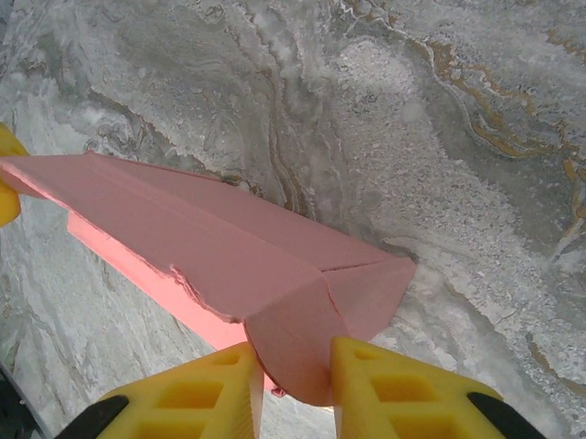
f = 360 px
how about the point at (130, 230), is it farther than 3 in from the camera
Yes.
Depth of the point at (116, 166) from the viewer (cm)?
18.5
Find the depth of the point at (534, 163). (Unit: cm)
17.1
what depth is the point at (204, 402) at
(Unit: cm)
7.3
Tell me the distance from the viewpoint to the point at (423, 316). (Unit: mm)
189
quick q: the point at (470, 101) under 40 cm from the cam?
Yes.
